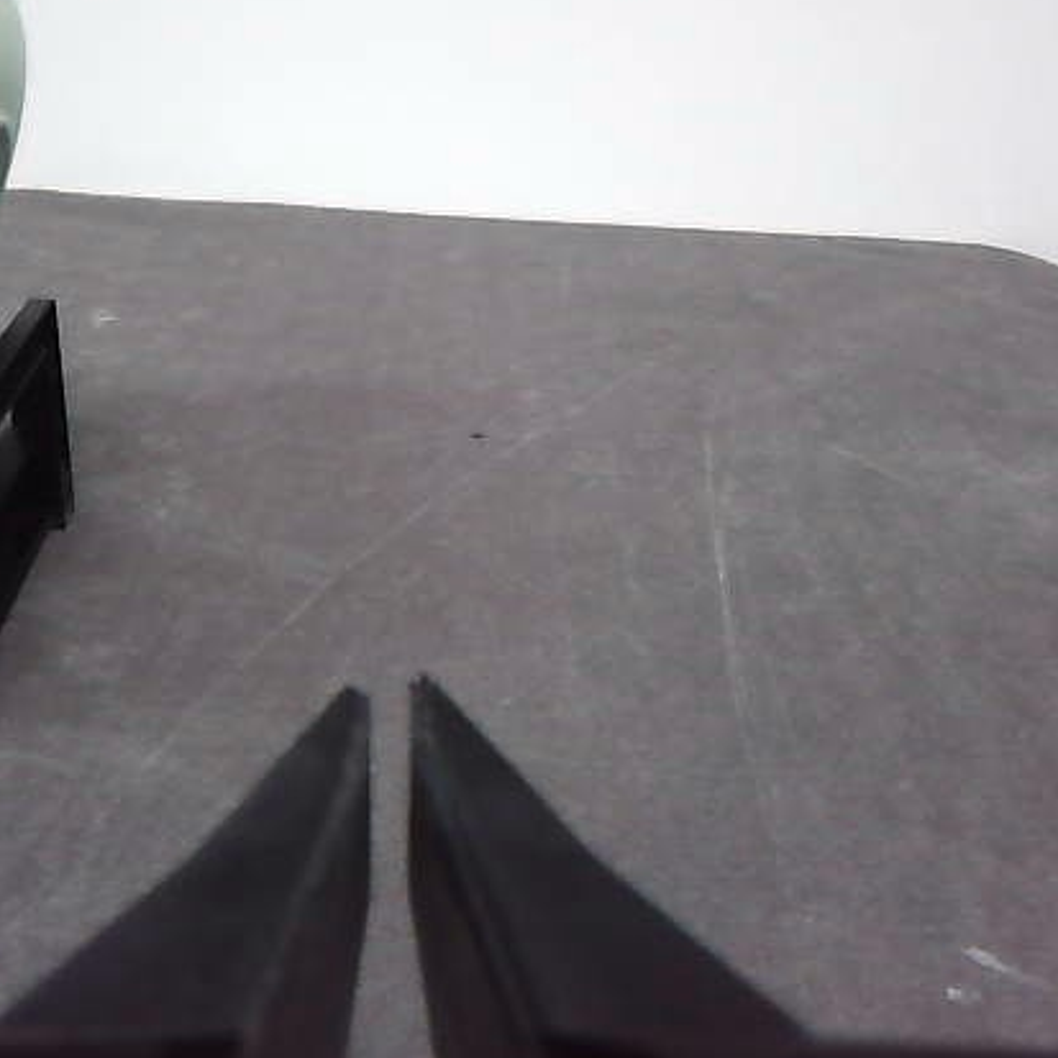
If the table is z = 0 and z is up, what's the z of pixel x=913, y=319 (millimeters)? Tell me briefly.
Pixel x=913, y=319 is 0 mm above the table.
